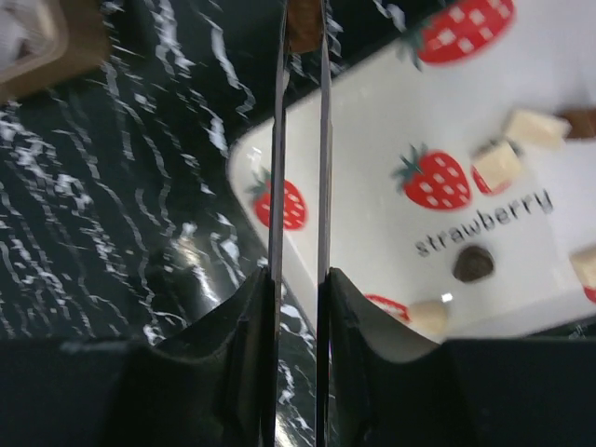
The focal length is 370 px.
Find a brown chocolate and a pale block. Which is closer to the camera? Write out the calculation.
Brown chocolate: pixel (475, 264), depth ≈ 30.2 cm
Pale block: pixel (533, 128), depth ≈ 26.1 cm
Compare the depths: 26.1 < 30.2
Closer: pale block
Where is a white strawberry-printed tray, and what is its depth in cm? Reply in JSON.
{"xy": [413, 116], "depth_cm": 28.6}
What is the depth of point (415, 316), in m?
0.331
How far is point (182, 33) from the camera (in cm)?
31.5
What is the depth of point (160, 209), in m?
0.372
